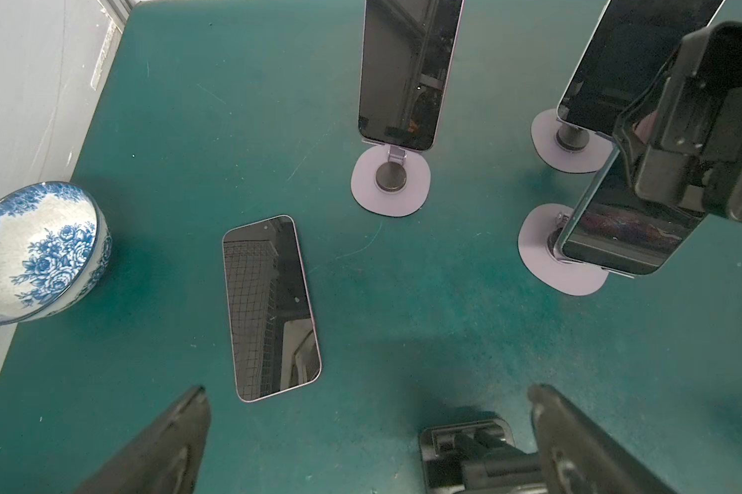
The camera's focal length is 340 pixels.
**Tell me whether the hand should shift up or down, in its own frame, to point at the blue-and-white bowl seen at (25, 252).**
down

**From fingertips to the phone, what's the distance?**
22.0 cm

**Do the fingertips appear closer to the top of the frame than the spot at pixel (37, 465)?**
yes

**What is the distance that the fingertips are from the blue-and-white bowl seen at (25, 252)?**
39.0 cm

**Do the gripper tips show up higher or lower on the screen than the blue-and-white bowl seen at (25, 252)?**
lower

